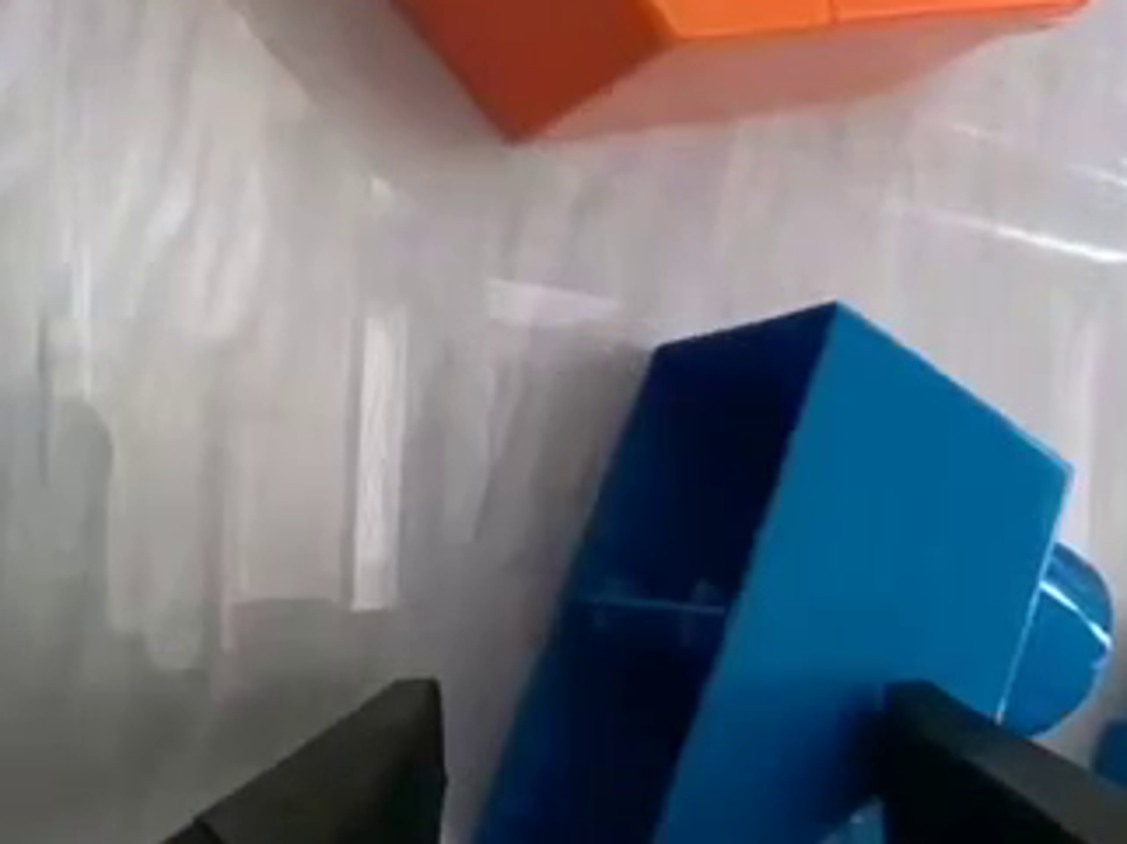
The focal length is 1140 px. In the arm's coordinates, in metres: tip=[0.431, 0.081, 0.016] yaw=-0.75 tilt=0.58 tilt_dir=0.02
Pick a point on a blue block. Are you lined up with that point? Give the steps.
Blue block: at (785, 642)
Where the gripper would land: (666, 747)
Gap right in the image: about 0.007 m
Gap up in the image: about 0.010 m
Image right, in the arm's axes = (cos(yaw), sin(yaw)) = (cos(-0.75), sin(-0.75)) = (0.732, -0.682)
Image up, in the arm's axes = (-sin(yaw), cos(yaw)) = (0.682, 0.732)
Move = gap right * image right + gap up * image up = 0.007 * (0.732, -0.682) + 0.010 * (0.682, 0.732) = (0.012, 0.003) m
Target = tip + move = (0.431, 0.081) + (0.012, 0.003) = (0.443, 0.084) m
Distance to move = sqrt(0.012^2 + 0.003^2) = 0.012 m
Lined up (within 0.02 m)? 0.012 < 0.02, so yes
